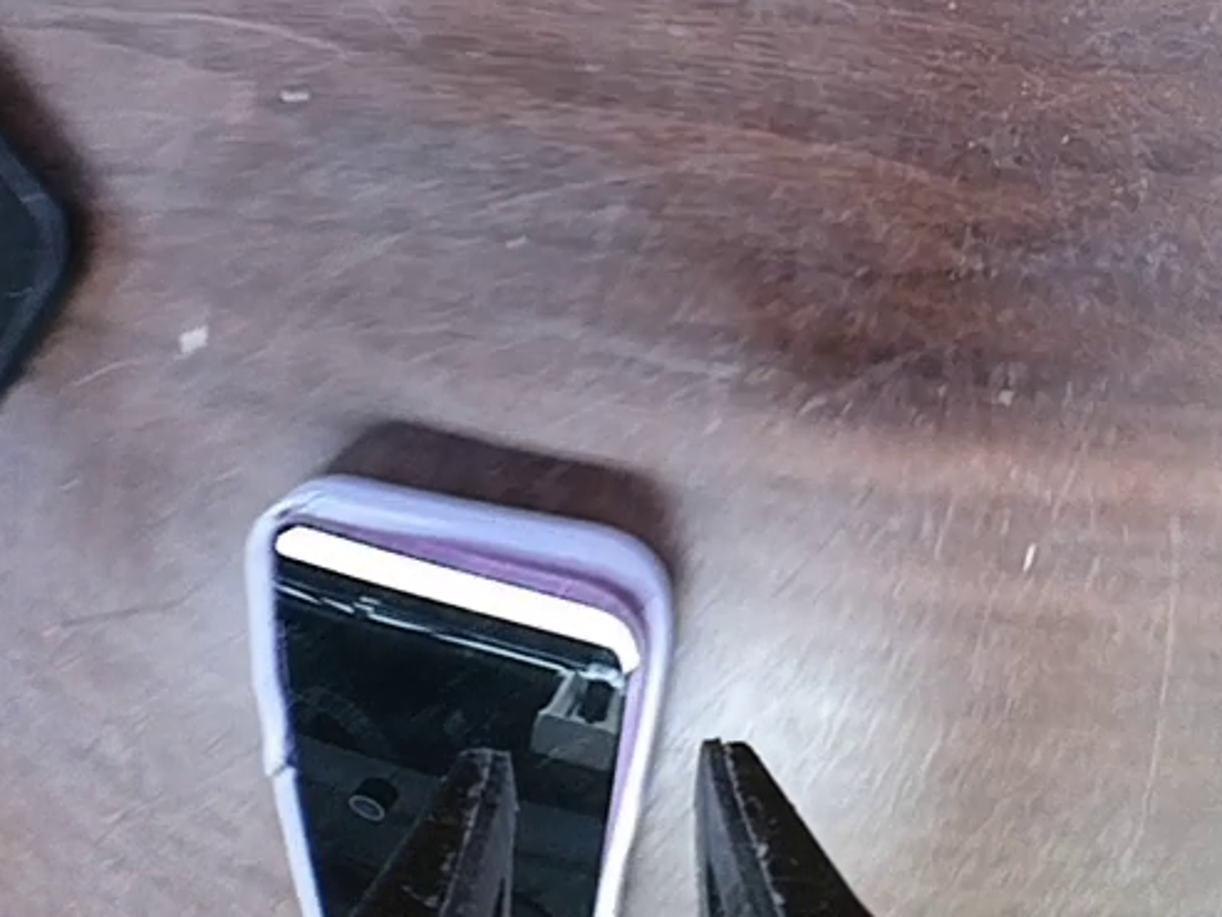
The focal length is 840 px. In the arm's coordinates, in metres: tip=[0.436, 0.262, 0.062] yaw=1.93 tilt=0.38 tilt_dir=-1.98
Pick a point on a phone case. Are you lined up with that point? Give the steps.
Phone case: at (601, 566)
Where the gripper would land: (664, 641)
Gap right in the image ≈ -0.010 m
Gap up in the image ≈ 0.012 m
Image right, in the arm's axes = (cos(yaw), sin(yaw)) = (cos(1.93), sin(1.93)) = (-0.352, 0.936)
Image up, in the arm's axes = (-sin(yaw), cos(yaw)) = (-0.936, -0.352)
Move = gap right × image right + gap up × image up = -0.010 × (-0.352, 0.936) + 0.012 × (-0.936, -0.352) = (-0.008, -0.014) m
New position = tip + move = (0.436, 0.262) + (-0.008, -0.014) = (0.428, 0.248) m
Length of the move = √((-0.008)² + (-0.014)²) = 0.016 m
Lined up (within 0.02 m)? 0.016 < 0.02, so yes
